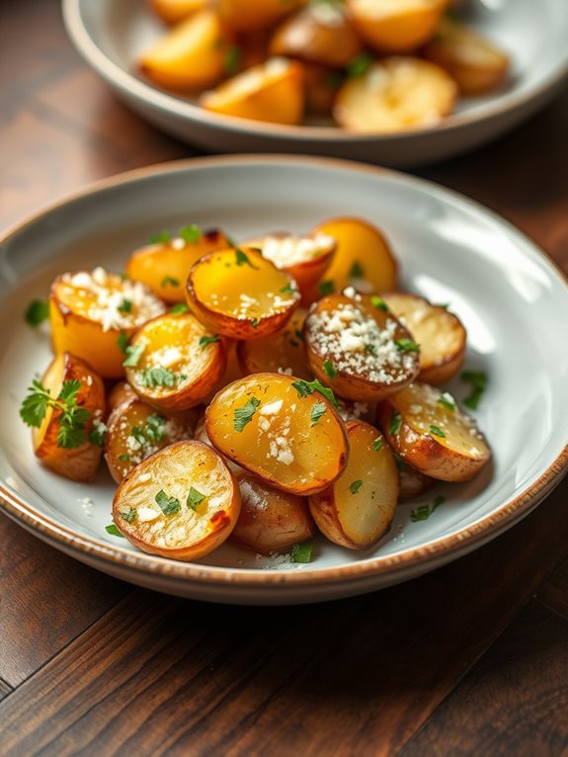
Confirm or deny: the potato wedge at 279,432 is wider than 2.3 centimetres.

yes

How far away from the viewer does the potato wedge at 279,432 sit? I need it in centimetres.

Maybe 53 centimetres.

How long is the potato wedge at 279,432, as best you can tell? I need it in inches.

Best guess, 2 inches.

